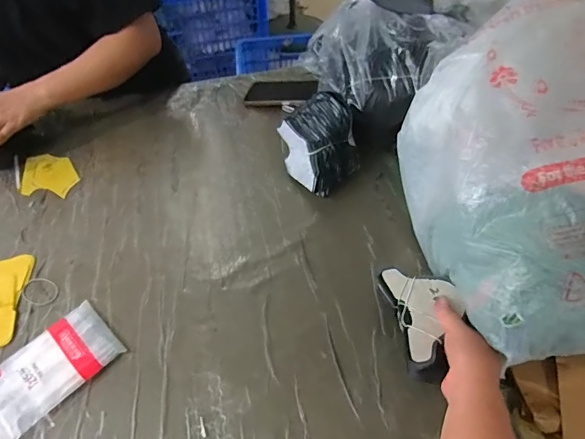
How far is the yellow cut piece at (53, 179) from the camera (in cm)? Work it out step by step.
Edges: (21, 179), (80, 179)
Actual span ~ 11.8 cm
Span in pixels = 80 - 21 = 59 px
Focal length ~ 420 px
Distance = focal length * actual span / span in pixels = 420 * 11.8 / 59 = 84.0 cm
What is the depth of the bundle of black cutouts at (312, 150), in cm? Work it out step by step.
Edges: (319, 91), (320, 197)
Actual span ~ 19.2 cm
Span in pixels = sqrt((320 - 319)**2 + (197 - 91)**2) = 106 px
Distance = focal length * actual span / span in pixels = 420 * 19.2 / 106 = 76.1 cm
